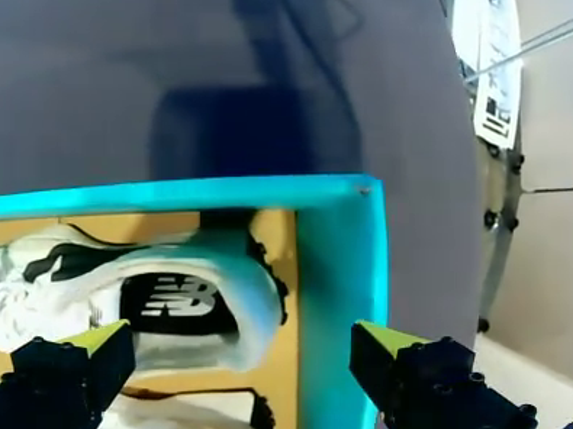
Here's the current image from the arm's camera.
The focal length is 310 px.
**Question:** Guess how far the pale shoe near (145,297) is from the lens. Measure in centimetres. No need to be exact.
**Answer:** 20 centimetres.

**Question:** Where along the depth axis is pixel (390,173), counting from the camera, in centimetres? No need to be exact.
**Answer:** 29 centimetres.

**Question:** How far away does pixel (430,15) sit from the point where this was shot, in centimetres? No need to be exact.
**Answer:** 31 centimetres.

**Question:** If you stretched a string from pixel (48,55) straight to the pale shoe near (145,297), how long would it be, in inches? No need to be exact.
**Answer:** 11 inches.

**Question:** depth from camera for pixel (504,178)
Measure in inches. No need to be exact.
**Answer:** 50 inches.

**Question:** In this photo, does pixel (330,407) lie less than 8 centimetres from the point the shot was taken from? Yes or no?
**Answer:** No.

